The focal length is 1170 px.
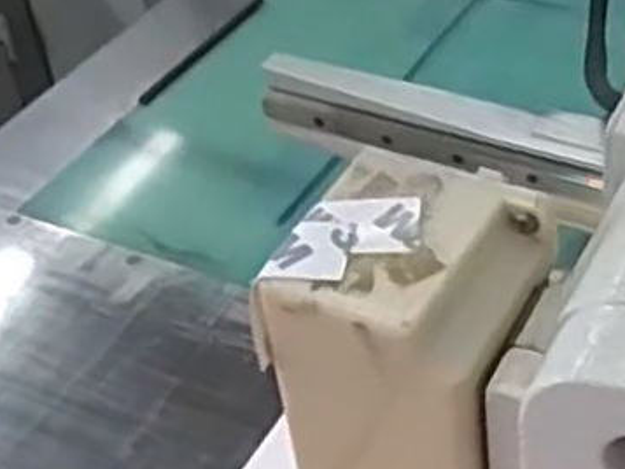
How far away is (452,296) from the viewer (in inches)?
8.45

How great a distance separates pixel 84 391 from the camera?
1.765 feet

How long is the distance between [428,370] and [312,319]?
0.078 ft

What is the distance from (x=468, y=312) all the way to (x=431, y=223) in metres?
0.021

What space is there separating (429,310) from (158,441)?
32.6cm

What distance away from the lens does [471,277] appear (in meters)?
0.218

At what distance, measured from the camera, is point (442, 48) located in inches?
28.72

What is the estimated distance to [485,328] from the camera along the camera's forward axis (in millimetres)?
216

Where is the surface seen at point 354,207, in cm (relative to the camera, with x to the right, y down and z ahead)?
(0.8, -0.5, 23.0)

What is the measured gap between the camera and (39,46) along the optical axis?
1.185m

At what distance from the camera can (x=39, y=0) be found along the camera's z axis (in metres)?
1.163

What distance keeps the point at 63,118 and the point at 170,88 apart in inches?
3.13

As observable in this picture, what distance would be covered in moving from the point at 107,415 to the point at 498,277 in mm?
339

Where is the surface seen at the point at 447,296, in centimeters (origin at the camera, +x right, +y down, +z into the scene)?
(2.5, 1.1, 21.4)

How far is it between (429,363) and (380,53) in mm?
533

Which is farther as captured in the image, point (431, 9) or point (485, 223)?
point (431, 9)

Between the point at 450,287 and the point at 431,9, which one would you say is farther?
the point at 431,9

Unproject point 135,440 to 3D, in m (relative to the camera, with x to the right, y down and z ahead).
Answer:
(-0.073, 0.087, 0.519)

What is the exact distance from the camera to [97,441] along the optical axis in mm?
520

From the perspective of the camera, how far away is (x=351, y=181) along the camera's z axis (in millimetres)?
238
